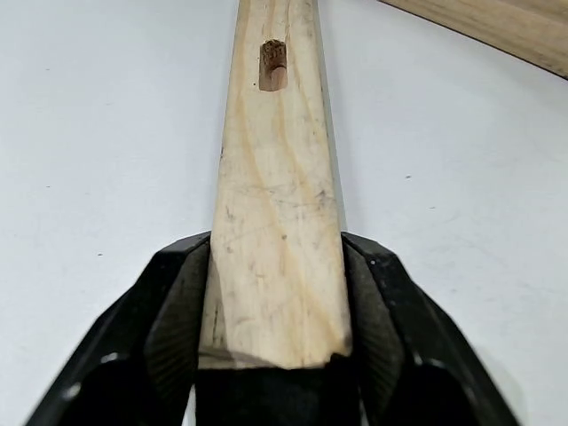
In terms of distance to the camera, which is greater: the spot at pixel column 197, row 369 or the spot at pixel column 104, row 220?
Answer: The spot at pixel column 104, row 220 is further away.
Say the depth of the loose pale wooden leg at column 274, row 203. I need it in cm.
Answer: 9 cm, roughly.
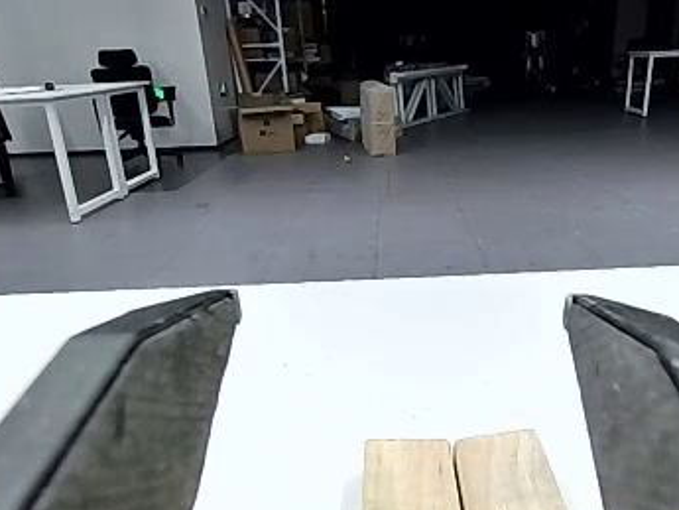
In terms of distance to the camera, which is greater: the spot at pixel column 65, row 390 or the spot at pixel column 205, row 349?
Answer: The spot at pixel column 205, row 349 is further away.
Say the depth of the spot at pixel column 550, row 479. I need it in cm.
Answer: 21 cm, roughly.
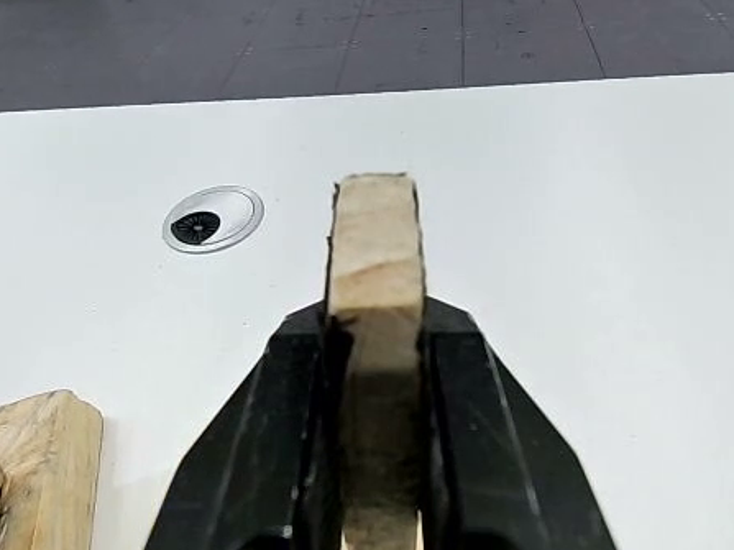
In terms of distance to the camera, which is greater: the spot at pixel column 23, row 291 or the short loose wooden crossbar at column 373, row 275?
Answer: The spot at pixel column 23, row 291 is further away.
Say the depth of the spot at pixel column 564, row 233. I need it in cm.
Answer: 24 cm, roughly.
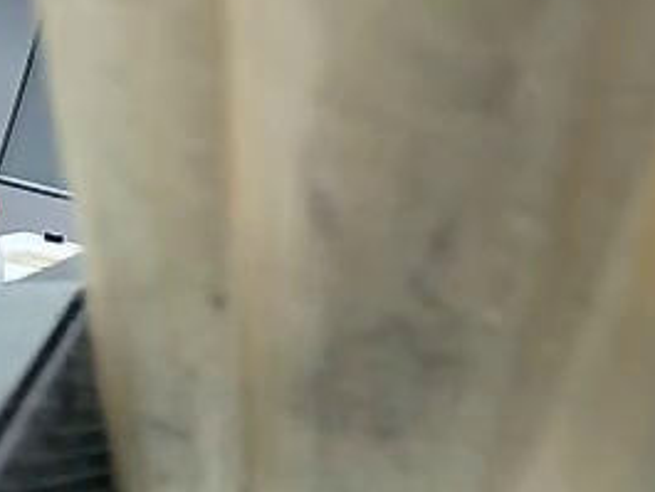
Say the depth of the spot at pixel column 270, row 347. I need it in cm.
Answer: 5 cm, roughly.
